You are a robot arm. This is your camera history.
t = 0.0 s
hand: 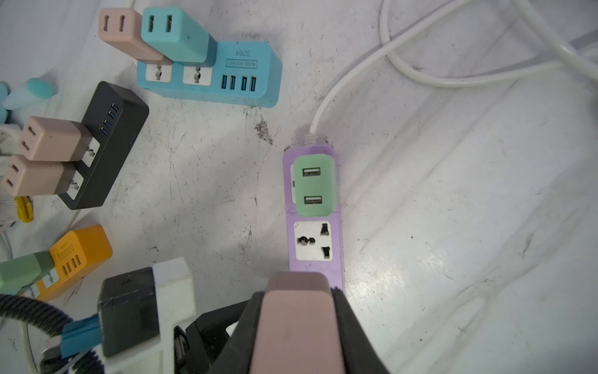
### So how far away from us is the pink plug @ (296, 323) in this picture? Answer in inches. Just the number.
2.7

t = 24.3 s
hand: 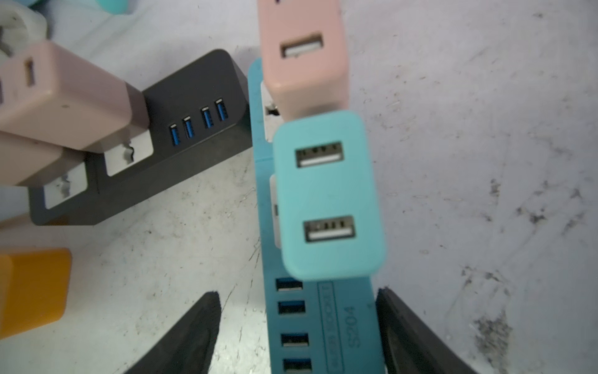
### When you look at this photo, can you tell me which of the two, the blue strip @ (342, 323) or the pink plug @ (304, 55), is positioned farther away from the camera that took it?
blue strip

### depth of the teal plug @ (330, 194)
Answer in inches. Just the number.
2.2

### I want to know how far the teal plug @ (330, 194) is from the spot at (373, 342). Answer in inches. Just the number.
2.4

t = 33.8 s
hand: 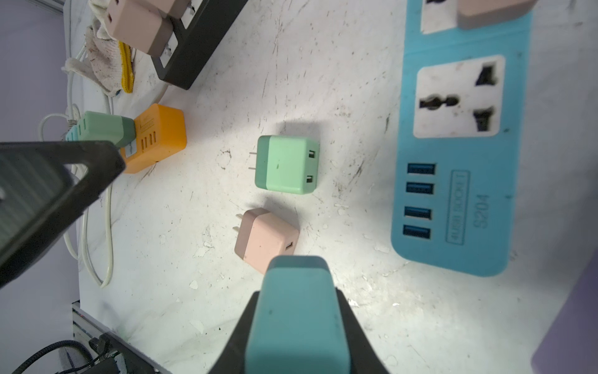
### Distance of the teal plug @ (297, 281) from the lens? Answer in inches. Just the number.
2.9

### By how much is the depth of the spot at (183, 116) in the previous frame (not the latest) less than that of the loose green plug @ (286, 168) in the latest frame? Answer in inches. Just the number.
1.4

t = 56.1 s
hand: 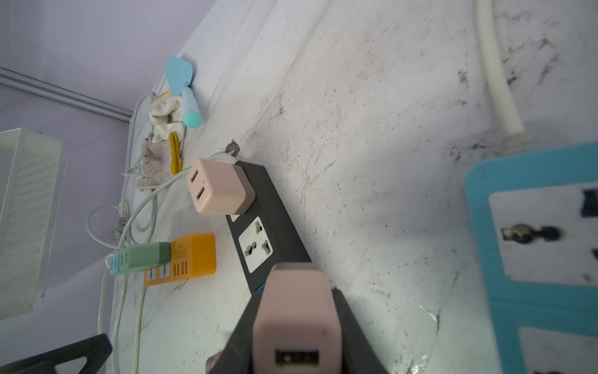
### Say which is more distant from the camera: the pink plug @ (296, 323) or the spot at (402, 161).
spot at (402, 161)

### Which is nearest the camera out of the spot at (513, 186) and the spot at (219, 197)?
spot at (513, 186)

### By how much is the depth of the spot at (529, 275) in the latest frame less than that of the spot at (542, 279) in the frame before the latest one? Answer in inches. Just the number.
1.0

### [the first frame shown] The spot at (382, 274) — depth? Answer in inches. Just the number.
8.2

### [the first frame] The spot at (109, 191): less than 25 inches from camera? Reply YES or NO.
YES.

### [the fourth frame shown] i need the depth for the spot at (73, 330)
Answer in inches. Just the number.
20.2

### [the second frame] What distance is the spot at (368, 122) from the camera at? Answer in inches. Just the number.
5.2

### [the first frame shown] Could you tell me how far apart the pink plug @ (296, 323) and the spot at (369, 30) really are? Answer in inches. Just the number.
9.2

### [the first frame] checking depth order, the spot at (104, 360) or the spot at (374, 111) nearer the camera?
spot at (104, 360)

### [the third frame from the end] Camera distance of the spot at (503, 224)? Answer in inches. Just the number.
4.3

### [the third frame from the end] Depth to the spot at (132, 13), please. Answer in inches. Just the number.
7.4

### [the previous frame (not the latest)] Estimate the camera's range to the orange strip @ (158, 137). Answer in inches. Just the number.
9.6

